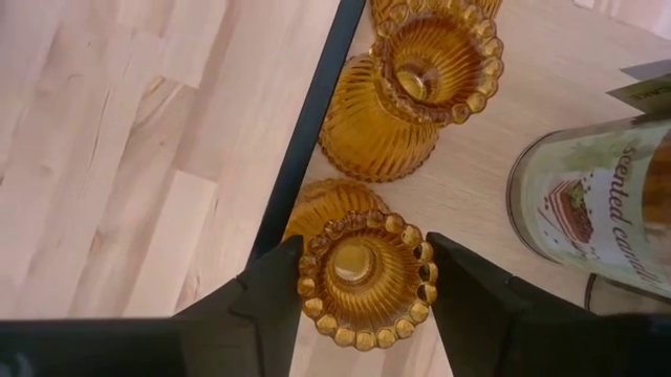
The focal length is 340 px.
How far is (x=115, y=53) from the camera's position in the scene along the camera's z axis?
0.32 metres

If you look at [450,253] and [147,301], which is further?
[147,301]

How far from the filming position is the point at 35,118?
0.32 meters

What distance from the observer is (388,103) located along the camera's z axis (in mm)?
116

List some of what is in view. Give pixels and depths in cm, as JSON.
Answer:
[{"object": "amber holder", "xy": [367, 276], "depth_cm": 11.1}]

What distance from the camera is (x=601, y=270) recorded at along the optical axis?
148mm

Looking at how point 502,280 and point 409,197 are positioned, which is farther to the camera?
point 409,197

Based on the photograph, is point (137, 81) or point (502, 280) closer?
point (502, 280)

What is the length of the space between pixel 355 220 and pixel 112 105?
0.32 metres

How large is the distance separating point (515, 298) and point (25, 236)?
0.41 meters

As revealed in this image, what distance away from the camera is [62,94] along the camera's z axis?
31.6 centimetres

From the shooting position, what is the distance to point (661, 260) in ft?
0.37

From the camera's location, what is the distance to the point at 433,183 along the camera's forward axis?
0.19 meters

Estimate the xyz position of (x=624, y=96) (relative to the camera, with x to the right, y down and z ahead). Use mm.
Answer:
(130, -42, 150)

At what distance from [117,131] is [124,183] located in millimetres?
50

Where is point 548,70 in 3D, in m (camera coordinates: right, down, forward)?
(0.125, -0.070, 0.195)

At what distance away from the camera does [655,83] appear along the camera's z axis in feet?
0.44
